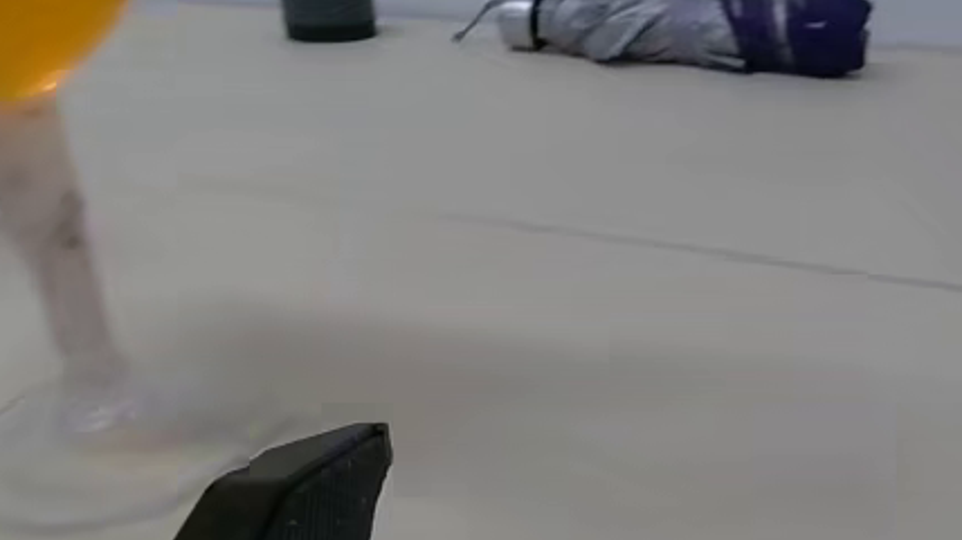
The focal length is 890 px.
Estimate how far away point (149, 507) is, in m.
0.19
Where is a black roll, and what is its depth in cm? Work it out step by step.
Location: (327, 7)
Endpoints: (282, 9), (374, 9)
Apparent size = 374 − 282 = 92 px
Actual size ≈ 6.4 cm
Distance from the camera = focal length × actual size / apparent size = 890 × 6.4 / 92 = 61.9 cm
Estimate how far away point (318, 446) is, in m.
0.09
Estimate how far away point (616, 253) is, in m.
0.31
